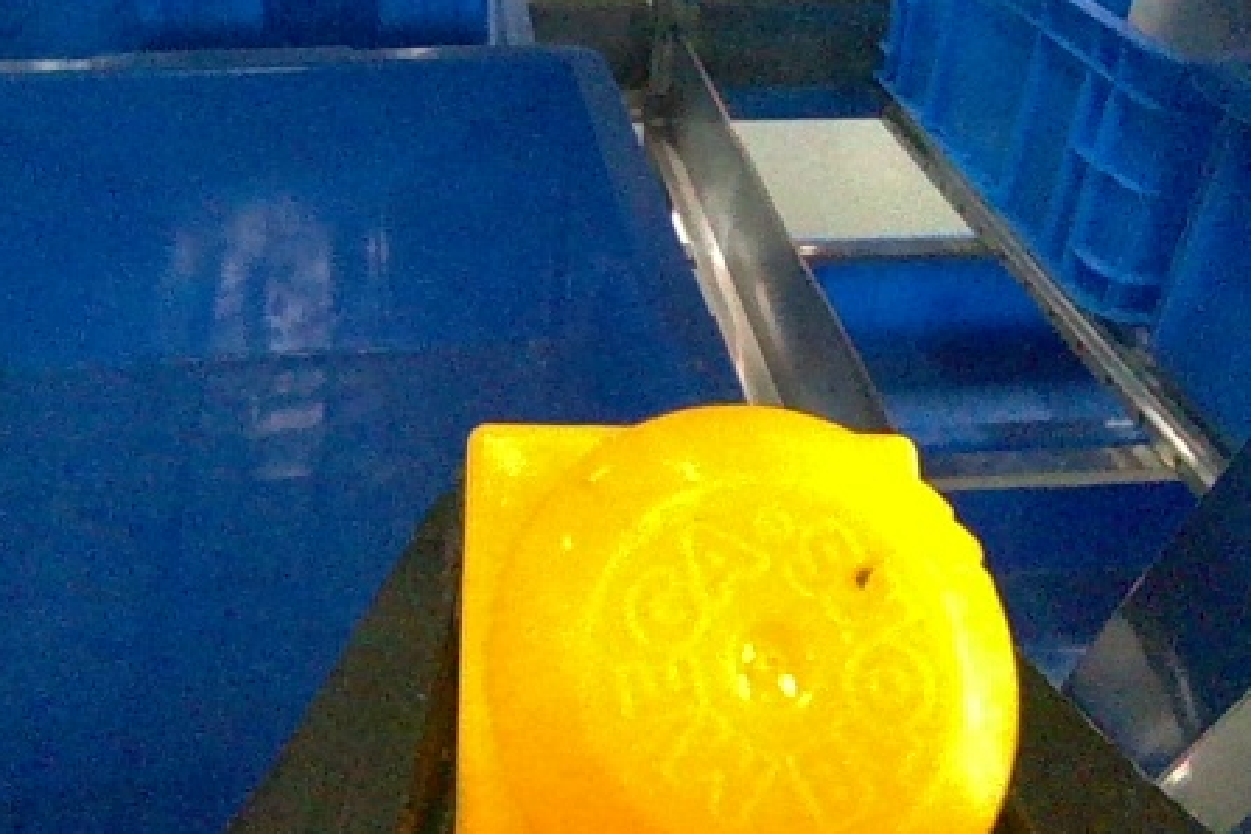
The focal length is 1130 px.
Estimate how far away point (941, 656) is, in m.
0.063
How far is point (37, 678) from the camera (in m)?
0.442
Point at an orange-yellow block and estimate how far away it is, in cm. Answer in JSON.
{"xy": [740, 667], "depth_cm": 6.3}
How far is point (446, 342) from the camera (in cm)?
61.4
